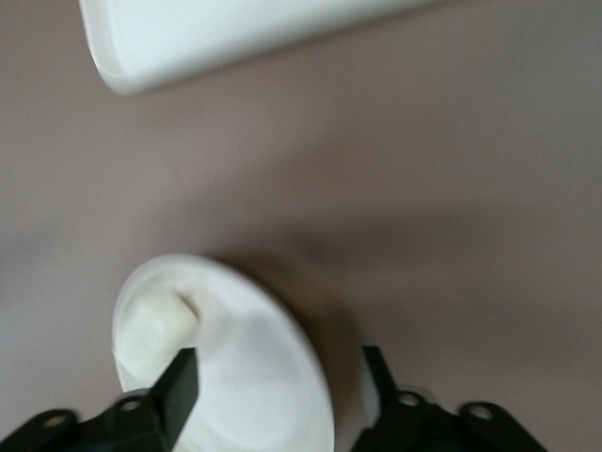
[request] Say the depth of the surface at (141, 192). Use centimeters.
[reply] 27.9
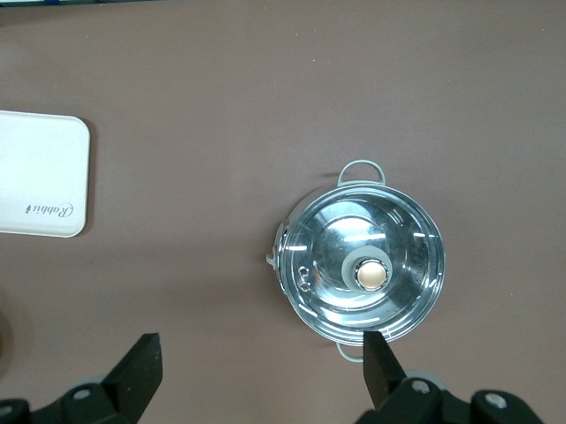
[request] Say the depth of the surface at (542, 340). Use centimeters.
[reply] 63.6
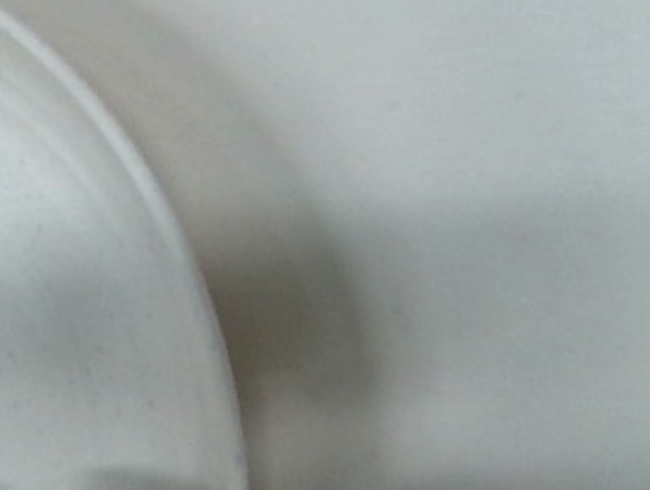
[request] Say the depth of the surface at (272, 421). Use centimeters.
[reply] 16.3
